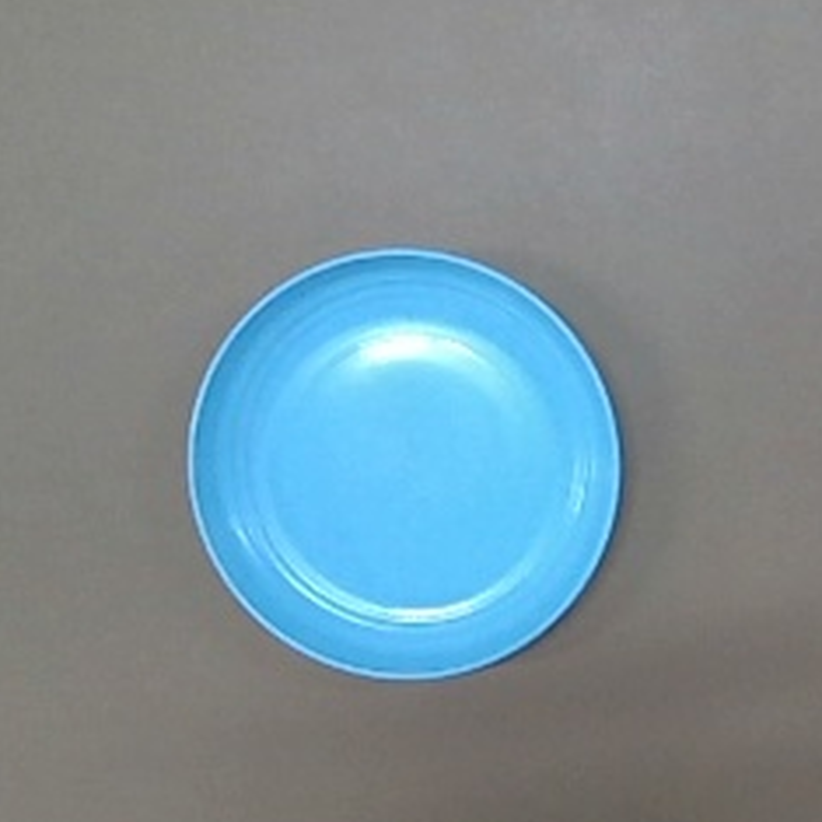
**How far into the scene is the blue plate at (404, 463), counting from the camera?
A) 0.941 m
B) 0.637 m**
B

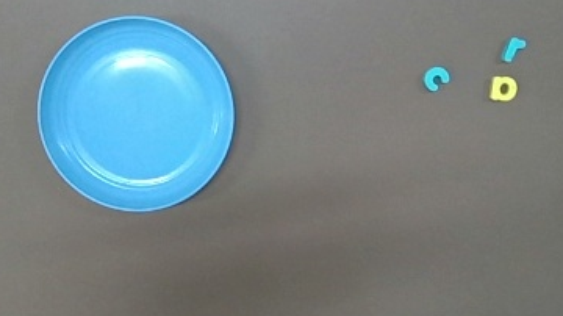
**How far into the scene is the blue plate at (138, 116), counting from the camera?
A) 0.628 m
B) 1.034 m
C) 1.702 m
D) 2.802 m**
A

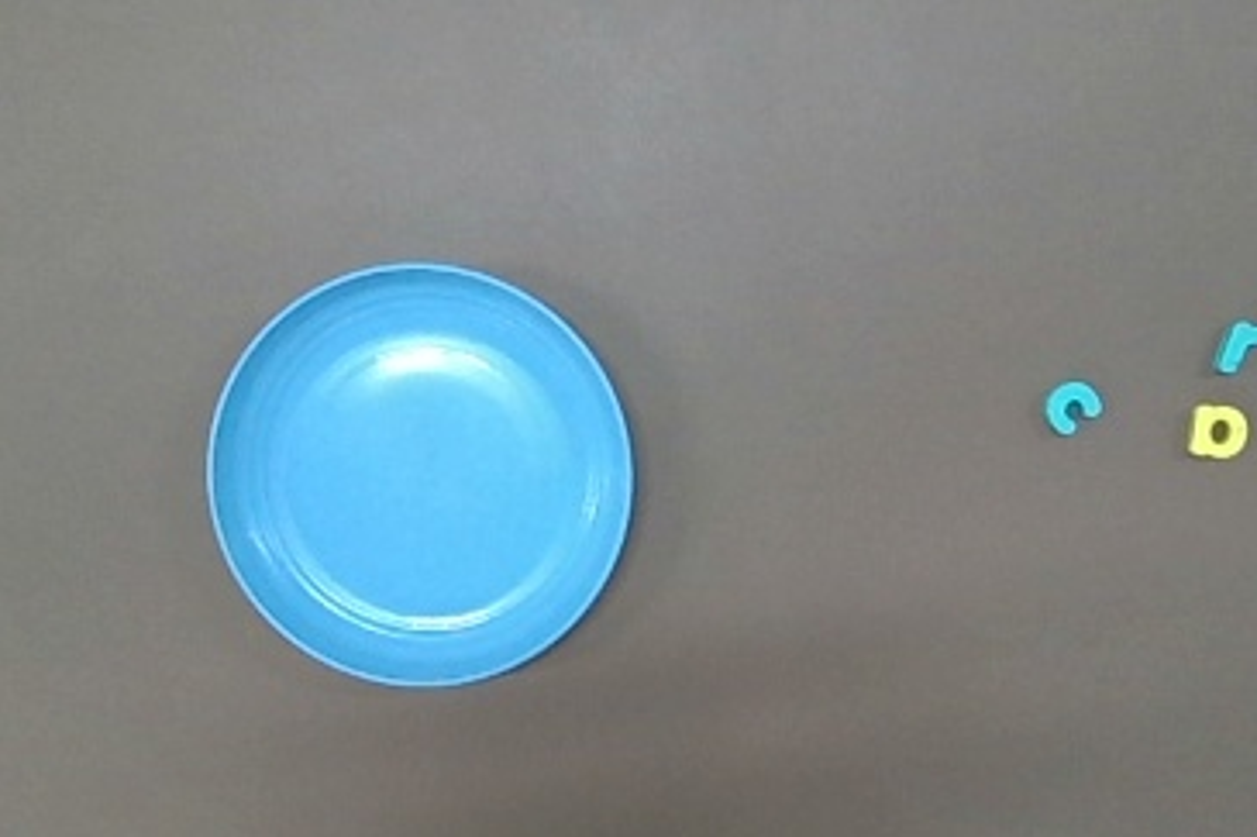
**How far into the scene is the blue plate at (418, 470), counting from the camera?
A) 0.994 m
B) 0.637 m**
B

